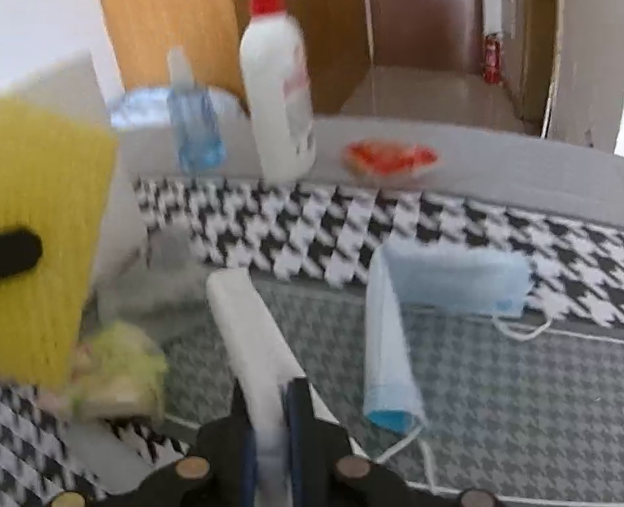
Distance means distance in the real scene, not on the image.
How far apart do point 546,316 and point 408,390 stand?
4.95 inches

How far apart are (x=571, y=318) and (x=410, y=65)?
3724 millimetres

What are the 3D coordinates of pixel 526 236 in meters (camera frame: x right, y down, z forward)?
(0.162, -0.015, 0.276)

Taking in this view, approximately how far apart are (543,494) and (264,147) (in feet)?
1.035

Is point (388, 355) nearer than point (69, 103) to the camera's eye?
Yes

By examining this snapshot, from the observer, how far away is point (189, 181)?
15.26 inches

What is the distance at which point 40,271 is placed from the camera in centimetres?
13.3

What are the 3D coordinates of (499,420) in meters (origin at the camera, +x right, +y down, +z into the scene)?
(0.093, 0.078, 0.171)

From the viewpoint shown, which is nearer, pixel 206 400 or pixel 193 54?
pixel 206 400

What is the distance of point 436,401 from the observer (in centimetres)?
18.4

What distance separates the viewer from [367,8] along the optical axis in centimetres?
316.4

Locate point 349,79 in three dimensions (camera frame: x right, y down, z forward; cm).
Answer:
(28.9, -126.0, 275.9)

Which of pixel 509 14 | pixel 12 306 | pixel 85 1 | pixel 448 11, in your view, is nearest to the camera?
pixel 12 306

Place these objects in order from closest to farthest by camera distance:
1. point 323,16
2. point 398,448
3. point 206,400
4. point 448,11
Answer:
point 398,448 → point 206,400 → point 323,16 → point 448,11

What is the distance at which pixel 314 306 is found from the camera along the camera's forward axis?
0.791ft

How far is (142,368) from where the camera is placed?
6.76 inches

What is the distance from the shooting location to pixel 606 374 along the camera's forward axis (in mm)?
179

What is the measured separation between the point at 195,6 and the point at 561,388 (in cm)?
150.0

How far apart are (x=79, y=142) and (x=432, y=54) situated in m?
3.782

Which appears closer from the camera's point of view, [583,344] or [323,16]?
[583,344]

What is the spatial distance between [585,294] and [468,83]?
10.995 ft

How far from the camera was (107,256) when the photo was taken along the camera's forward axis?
27.0cm

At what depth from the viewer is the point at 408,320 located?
22.6 cm
